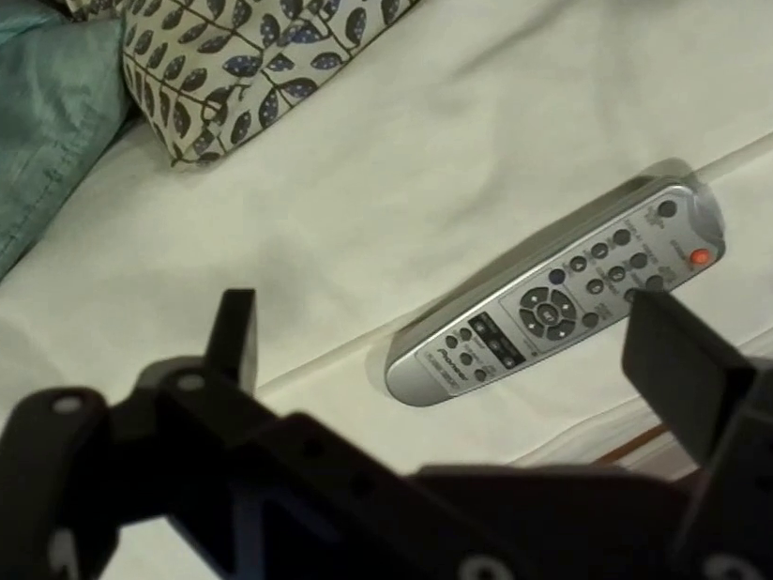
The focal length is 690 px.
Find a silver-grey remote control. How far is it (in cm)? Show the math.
Pixel: (646, 238)
Edge pixels: (390, 390), (710, 200)
Span in pixels = √((710 − 390)² + (390 − 200)²) = 372 px
Physical span ≈ 16.8 cm
Depth = focal length × physical span / span in pixels = 690 × 16.8 / 372 = 31.2 cm
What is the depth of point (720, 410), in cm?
12.5
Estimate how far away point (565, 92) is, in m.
0.330
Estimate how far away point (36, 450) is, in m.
0.097
